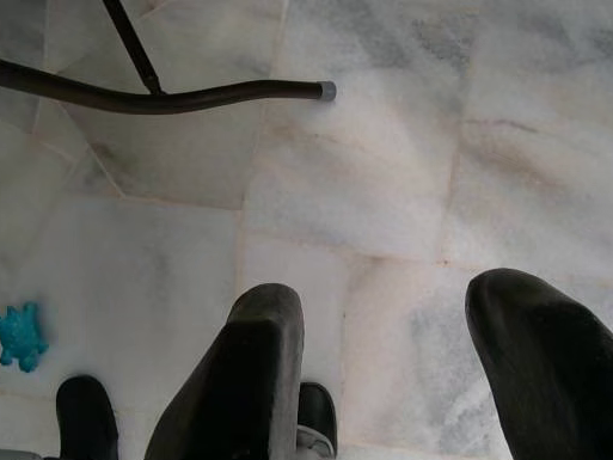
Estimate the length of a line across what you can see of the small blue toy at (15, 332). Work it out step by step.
True size ~ 9.1 cm
Edges: (9, 306), (26, 372)
Size in pixels = sqrt((26 - 9)**2 + (372 - 306)**2) = 68 px
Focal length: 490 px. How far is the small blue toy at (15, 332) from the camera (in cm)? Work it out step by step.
Depth = focal length * true size / size in pixels = 490 * 9.1 / 68 = 65.6 cm
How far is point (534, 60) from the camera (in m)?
0.676
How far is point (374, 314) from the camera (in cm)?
65.4
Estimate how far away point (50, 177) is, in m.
0.668
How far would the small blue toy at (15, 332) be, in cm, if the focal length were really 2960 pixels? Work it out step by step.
Depth = focal length * true size / size in pixels = 2960 * 9.1 / 68 = 396.1 cm
